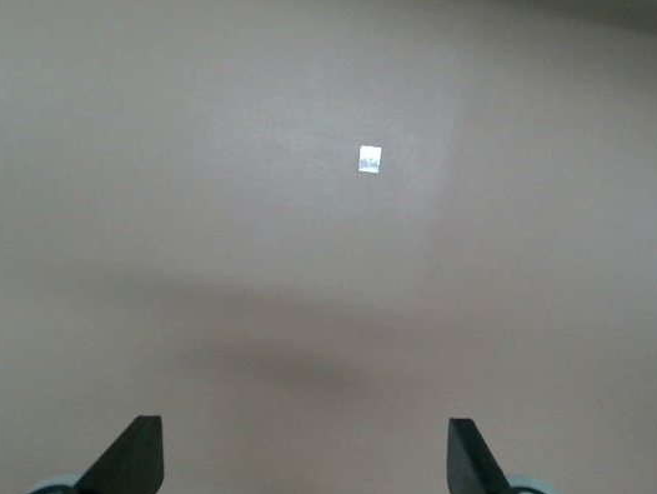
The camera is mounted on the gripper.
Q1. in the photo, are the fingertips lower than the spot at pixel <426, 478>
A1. no

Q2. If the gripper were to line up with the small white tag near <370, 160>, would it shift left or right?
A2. right

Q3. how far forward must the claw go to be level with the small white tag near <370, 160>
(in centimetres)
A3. 42

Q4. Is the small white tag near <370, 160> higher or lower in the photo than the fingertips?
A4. higher

